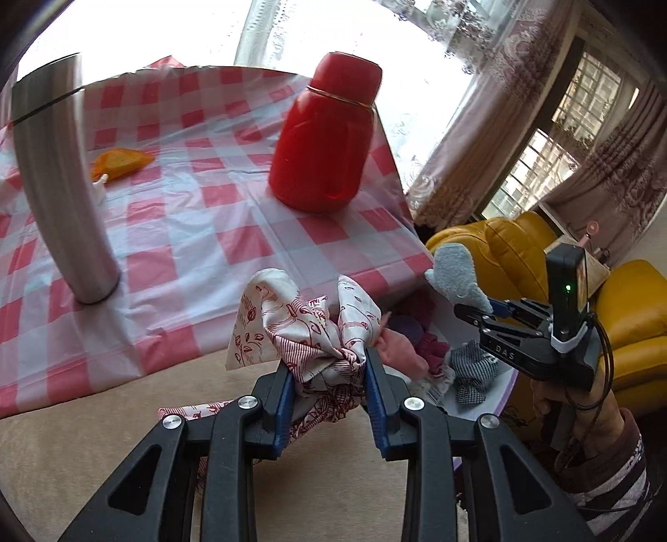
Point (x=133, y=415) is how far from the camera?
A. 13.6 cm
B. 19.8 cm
A.
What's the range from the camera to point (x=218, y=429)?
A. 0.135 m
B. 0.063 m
B.
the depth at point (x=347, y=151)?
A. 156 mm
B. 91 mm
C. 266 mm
C.
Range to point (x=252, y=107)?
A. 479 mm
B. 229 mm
A.
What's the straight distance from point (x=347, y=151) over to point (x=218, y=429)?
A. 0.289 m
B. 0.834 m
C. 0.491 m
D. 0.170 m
A.
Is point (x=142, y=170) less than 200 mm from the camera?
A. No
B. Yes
A.
